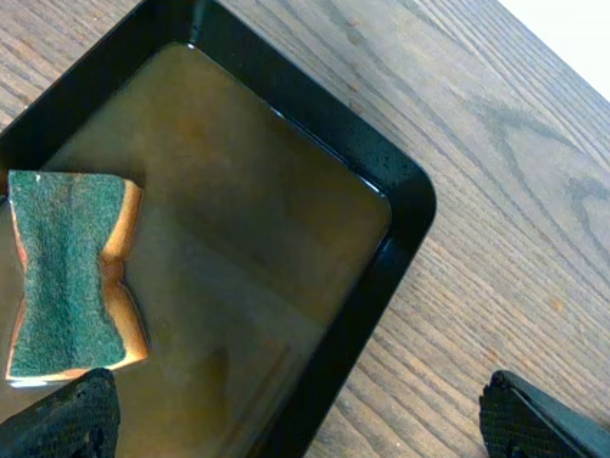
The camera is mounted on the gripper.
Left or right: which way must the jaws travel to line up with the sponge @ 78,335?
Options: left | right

left

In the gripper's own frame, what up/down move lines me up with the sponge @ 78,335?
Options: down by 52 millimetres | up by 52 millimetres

down by 52 millimetres

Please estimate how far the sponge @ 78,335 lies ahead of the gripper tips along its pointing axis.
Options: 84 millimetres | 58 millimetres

84 millimetres

